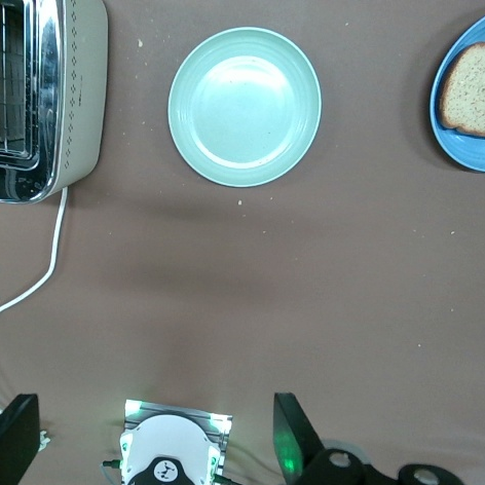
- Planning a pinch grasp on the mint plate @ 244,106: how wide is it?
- About 0.199 meters.
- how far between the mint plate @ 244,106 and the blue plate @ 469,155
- About 0.309 meters.
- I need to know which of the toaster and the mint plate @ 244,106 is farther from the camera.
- The mint plate.
